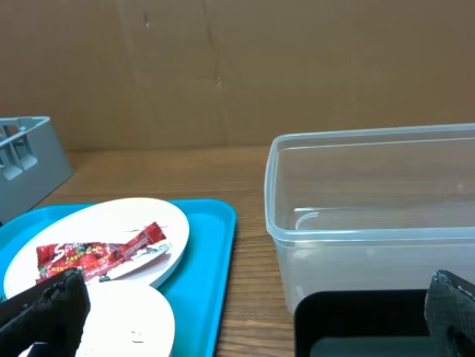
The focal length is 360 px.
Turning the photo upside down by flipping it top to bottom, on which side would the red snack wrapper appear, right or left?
left
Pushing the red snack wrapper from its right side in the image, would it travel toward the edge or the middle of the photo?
the edge
